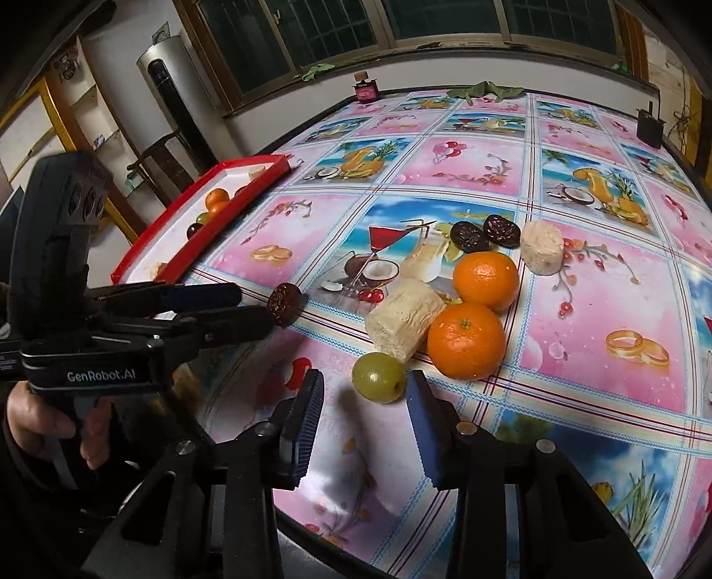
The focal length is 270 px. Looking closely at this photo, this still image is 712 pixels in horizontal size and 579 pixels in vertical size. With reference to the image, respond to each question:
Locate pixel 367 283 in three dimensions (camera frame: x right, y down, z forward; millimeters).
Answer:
(3, -15, 183)

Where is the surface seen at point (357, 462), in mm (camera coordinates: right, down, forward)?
(-3, 73, 115)

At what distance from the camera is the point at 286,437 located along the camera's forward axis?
0.072 metres

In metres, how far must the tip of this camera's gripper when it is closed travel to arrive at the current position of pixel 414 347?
0.029

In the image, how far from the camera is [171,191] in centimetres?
134.6

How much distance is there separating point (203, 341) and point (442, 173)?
0.253m

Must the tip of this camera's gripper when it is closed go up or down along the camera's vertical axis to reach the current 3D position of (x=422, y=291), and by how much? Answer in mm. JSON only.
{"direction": "up", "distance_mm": 44}

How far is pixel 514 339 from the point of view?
0.130m

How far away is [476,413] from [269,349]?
13.0 cm

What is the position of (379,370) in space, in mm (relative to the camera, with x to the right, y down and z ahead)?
(8, 29, 122)

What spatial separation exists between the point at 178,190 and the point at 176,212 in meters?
1.420

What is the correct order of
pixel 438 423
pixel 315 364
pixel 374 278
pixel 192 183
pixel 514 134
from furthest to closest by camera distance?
pixel 192 183 > pixel 514 134 > pixel 374 278 > pixel 315 364 > pixel 438 423

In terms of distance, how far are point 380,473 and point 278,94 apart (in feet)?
6.560

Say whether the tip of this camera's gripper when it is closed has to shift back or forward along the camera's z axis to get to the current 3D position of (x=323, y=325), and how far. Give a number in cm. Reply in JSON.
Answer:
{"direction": "forward", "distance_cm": 4.3}

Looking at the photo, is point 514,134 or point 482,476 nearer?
point 482,476

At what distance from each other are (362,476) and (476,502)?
2.96 inches

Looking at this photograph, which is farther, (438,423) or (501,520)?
(438,423)

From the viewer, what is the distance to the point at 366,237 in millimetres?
213

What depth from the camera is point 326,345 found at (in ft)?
0.530

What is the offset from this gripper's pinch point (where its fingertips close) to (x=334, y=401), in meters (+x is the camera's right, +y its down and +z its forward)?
(-0.016, 0.013, 0.009)

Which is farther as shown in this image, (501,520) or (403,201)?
(403,201)

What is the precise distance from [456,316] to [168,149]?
6.668 ft

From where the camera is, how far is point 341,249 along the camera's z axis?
0.699 feet

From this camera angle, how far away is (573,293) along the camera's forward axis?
0.432 ft

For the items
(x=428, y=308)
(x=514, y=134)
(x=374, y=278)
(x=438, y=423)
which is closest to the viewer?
(x=438, y=423)

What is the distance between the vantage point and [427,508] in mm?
93

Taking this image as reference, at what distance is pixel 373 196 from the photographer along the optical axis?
24.9 cm
